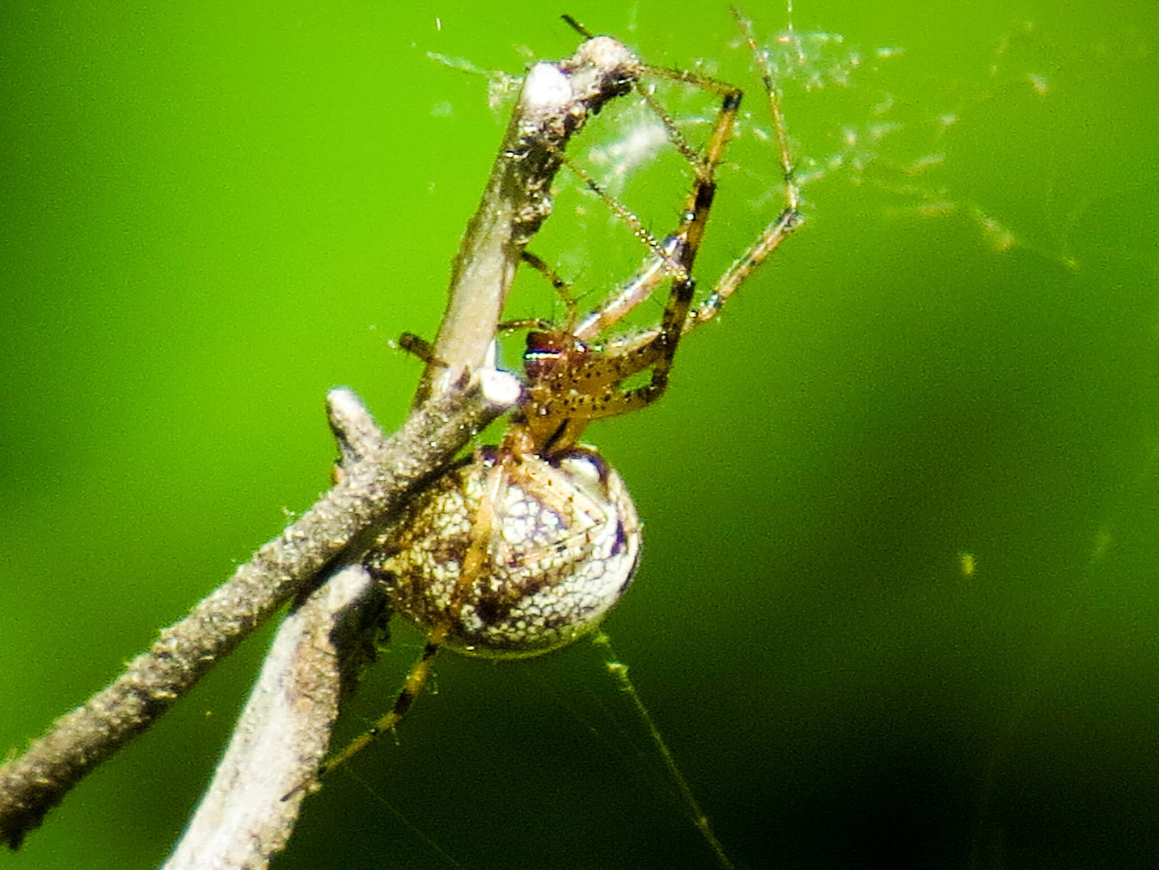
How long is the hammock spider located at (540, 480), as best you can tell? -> 15mm.
